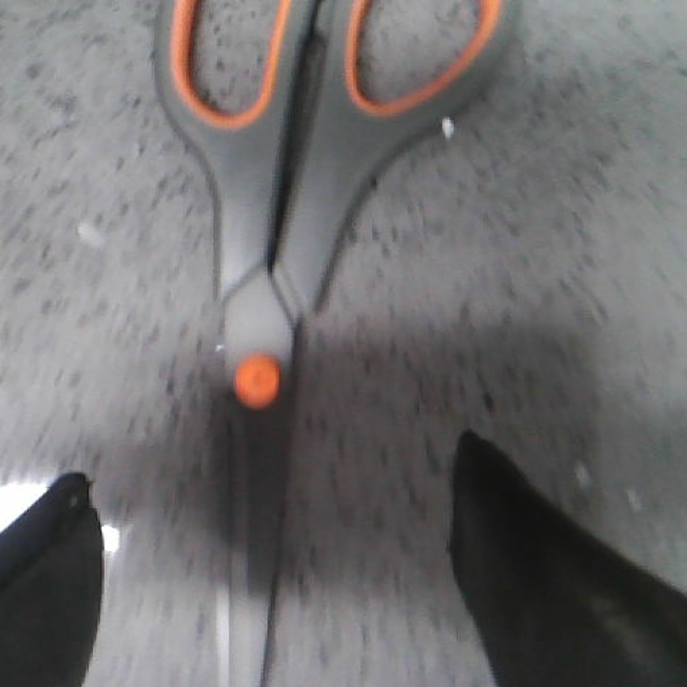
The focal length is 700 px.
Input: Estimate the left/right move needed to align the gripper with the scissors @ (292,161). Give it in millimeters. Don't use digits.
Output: right two millimetres
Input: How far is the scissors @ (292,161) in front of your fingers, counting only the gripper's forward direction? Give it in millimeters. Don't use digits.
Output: sixty-five millimetres
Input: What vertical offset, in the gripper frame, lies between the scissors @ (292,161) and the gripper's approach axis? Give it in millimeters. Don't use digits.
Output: up fifty millimetres
